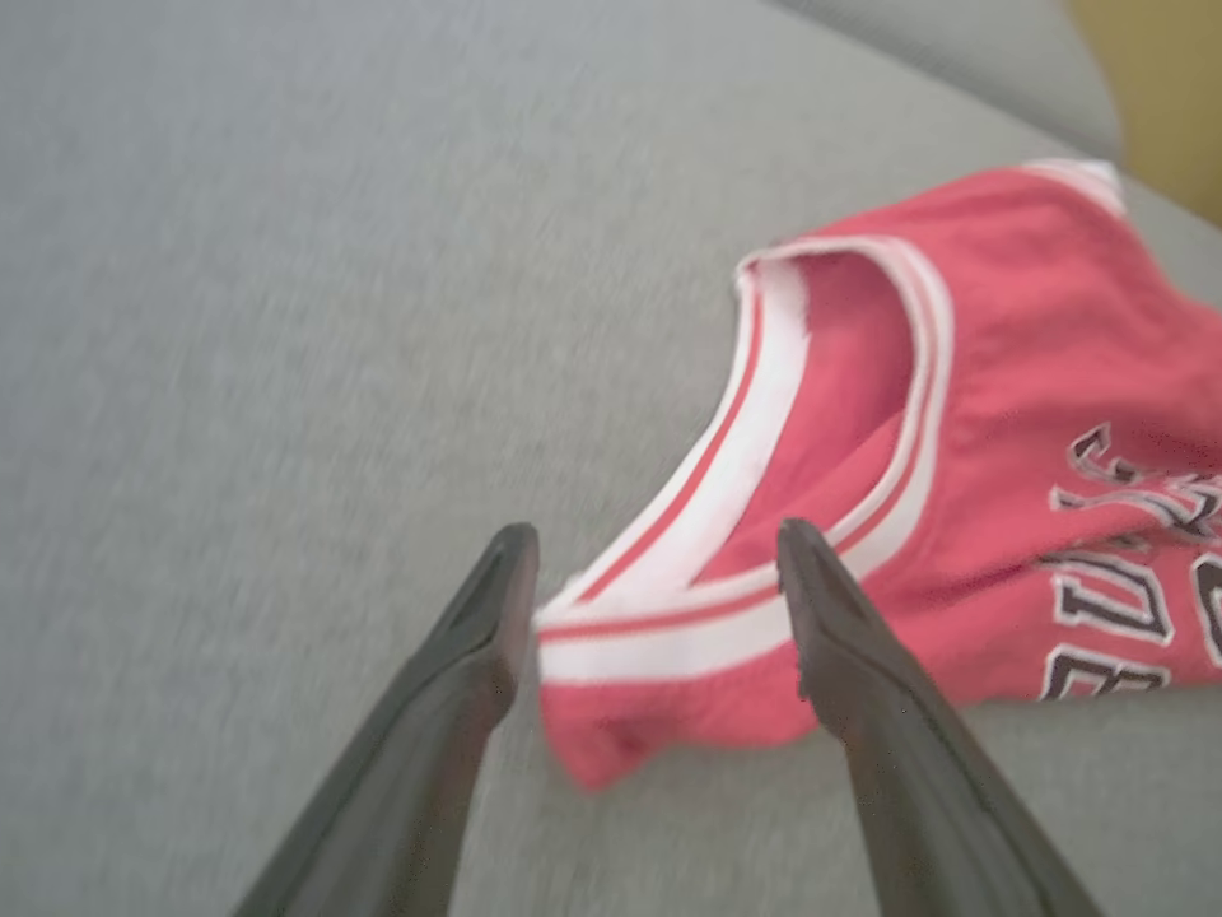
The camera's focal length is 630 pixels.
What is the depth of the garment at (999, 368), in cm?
20.2
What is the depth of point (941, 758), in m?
0.064
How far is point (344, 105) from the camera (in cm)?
19.7
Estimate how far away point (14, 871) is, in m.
0.109
